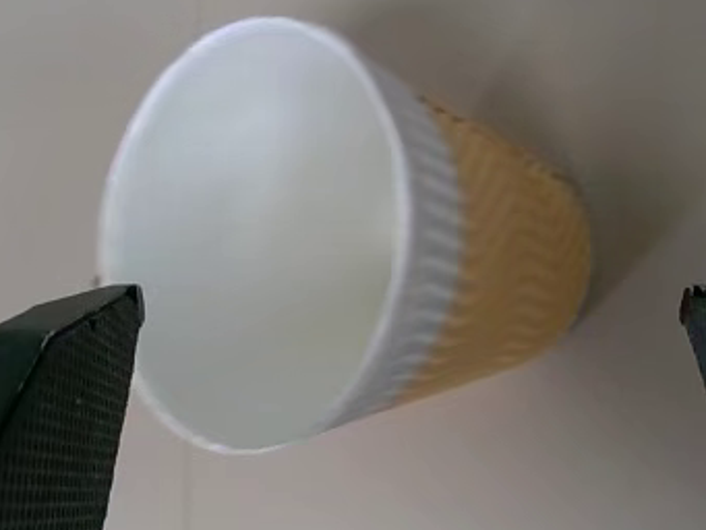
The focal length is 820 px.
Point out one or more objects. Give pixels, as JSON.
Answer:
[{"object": "cup", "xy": [336, 249]}]

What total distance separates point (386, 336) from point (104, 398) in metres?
0.04

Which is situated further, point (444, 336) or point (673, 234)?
point (673, 234)

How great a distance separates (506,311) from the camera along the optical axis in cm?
15.1

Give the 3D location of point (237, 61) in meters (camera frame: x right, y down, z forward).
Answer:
(-0.021, -0.036, 0.143)

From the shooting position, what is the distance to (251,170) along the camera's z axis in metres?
0.16

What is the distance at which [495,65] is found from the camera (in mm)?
207

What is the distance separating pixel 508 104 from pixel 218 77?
0.282ft

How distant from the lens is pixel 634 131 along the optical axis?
0.604 ft

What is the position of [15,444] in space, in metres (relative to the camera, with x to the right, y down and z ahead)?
(-0.027, 0.015, 0.065)

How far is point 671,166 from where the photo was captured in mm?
178

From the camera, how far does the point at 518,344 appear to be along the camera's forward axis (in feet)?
0.54

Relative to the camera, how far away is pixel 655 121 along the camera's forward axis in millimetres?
181

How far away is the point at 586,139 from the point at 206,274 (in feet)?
0.31

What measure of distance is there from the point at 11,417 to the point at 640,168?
6.02 inches

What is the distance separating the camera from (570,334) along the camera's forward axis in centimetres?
18.8

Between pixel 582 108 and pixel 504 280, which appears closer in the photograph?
pixel 504 280

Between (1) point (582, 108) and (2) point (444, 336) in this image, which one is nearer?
(2) point (444, 336)
